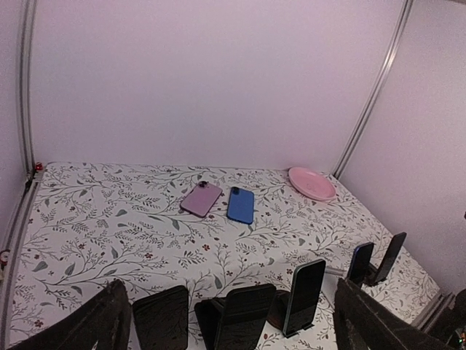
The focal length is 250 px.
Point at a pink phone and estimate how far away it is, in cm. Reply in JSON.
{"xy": [204, 195], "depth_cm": 67.1}
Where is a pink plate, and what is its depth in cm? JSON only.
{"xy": [309, 182], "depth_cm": 92.5}
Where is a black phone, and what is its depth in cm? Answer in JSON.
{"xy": [377, 275], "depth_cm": 50.7}
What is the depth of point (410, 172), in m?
0.769
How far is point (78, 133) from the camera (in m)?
0.585
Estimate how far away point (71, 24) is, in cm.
42.8
